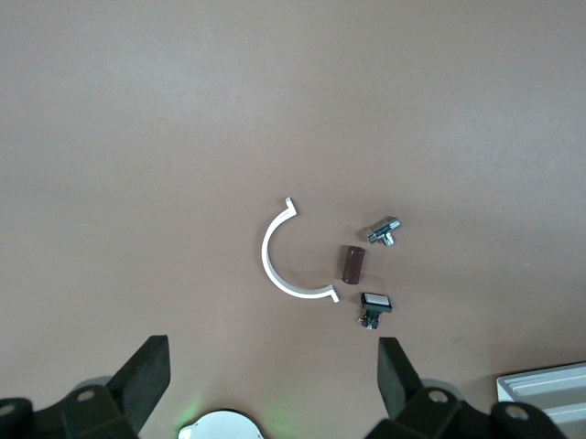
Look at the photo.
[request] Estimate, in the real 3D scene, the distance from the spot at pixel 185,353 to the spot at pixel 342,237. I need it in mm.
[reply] About 368 millimetres apart.
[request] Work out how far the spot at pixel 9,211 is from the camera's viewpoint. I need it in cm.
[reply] 60.6 centimetres.
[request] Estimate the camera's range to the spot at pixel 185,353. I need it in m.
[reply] I'd estimate 0.666 metres.
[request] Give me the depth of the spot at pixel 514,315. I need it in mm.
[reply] Roughly 641 millimetres from the viewpoint.
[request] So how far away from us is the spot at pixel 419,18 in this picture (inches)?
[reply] I'd estimate 20.9 inches.
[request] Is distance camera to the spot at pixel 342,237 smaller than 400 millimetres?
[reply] Nope
